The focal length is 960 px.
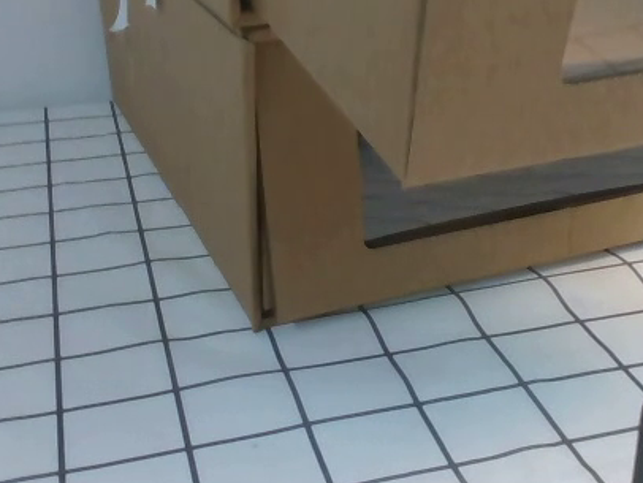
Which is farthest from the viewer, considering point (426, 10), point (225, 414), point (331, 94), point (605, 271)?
point (605, 271)

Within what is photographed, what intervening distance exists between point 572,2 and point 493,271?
0.238 m

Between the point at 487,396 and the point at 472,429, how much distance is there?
0.075ft

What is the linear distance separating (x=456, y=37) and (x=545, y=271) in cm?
26.7

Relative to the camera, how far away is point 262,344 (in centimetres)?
44.2

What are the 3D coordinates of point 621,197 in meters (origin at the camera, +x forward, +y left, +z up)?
(0.494, -0.155, 0.023)

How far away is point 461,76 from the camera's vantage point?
0.255 metres

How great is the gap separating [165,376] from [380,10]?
219mm

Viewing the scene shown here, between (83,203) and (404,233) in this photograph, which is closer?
(404,233)

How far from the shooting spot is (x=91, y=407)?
40.6 centimetres

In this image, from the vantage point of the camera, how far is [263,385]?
1.358ft

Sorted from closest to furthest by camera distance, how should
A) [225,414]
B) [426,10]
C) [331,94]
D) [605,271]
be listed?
[426,10] < [331,94] < [225,414] < [605,271]

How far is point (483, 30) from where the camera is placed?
9.84 inches

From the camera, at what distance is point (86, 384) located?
1.380 ft

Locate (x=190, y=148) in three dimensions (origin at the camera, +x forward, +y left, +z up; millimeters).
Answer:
(506, 68, 49)

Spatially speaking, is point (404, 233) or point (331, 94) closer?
point (331, 94)

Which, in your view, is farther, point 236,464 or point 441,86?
point 236,464

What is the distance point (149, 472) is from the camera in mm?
368

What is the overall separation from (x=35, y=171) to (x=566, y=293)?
350 mm

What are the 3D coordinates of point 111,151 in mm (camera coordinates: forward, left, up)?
(656, 141, 61)

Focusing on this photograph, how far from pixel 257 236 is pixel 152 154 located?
0.221 m

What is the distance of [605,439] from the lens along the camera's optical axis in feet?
1.229

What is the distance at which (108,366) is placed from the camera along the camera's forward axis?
0.432 meters
